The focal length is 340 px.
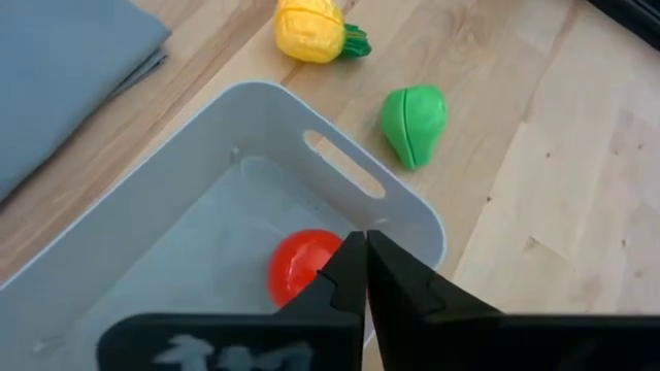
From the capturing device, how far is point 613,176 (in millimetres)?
299

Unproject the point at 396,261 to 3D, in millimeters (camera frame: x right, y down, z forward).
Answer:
(16, 18, 80)

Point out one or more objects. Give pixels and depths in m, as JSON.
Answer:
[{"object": "translucent tupperware", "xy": [258, 113], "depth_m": 0.182}, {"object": "red produce", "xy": [300, 262], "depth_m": 0.179}]

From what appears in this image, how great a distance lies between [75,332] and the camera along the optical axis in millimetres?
179

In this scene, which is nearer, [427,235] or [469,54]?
[427,235]

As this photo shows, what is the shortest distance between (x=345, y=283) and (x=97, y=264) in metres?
0.15

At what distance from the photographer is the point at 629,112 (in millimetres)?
326

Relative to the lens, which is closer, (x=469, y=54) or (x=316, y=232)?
(x=316, y=232)

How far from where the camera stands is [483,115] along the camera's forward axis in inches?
11.29

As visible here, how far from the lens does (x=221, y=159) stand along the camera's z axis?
0.20 meters

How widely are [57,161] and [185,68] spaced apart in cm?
10.0

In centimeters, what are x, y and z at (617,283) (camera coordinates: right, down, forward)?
(23.2, 7.8, 26.8)

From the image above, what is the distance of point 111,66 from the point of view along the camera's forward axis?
217mm

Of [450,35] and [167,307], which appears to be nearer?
[167,307]

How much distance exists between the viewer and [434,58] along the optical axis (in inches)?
11.54

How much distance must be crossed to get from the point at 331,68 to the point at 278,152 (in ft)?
0.31

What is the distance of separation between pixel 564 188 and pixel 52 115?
0.38 m

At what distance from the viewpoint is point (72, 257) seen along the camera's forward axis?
14.3 centimetres
